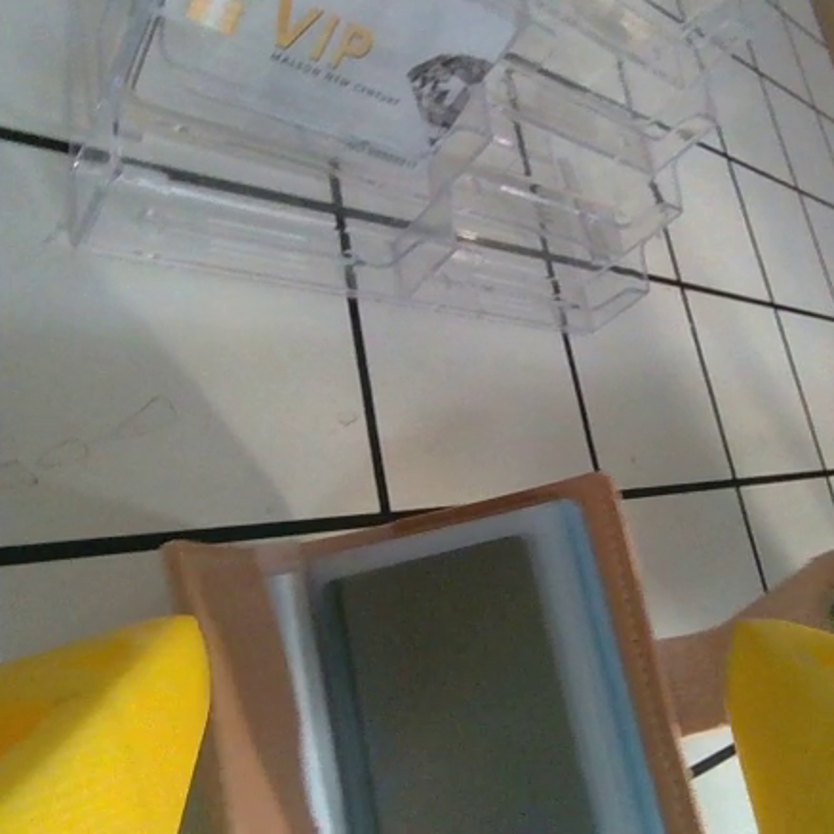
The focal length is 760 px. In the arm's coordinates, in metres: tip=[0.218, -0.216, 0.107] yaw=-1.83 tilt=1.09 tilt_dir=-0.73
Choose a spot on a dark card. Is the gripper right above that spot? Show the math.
Dark card: at (457, 701)
Spot straight below the gripper: (158, 689)
Error right in the image ≈ 0.053 m
Error up in the image ≈ -0.001 m
Image right, in the arm's axes = (cos(yaw), sin(yaw)) = (cos(-1.83), sin(-1.83)) = (-0.256, -0.967)
Image up, in the arm's axes = (-sin(yaw), cos(yaw)) = (0.967, -0.256)
Move = error right × image right + error up × image up = 0.053 × (-0.256, -0.967) + (-0.001) × (0.967, -0.256) = (-0.015, -0.051) m
New position = tip + move = (0.218, -0.216) + (-0.015, -0.051) = (0.203, -0.267) m
Length of the move = √((-0.015)² + (-0.051)²) = 0.053 m
Lined up (within 0.02 m)? 0.053 ≥ 0.02, so no
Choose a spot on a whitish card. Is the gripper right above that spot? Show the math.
Whitish card: at (334, 35)
Spot straight below the gripper: (158, 689)
Error right in the image ≈ -0.004 m
Error up in the image ≈ 0.146 m
Image right, in the arm's axes = (cos(yaw), sin(yaw)) = (cos(-1.83), sin(-1.83)) = (-0.256, -0.967)
Image up, in the arm's axes = (-sin(yaw), cos(yaw)) = (0.967, -0.256)
Move = error right × image right + error up × image up = -0.004 × (-0.256, -0.967) + 0.146 × (0.967, -0.256) = (0.142, -0.034) m
New position = tip + move = (0.218, -0.216) + (0.142, -0.034) = (0.360, -0.250) m
Length of the move = √(0.142² + (-0.034)²) = 0.146 m
Lined up (within 0.02 m)? 0.146 ≥ 0.02, so no
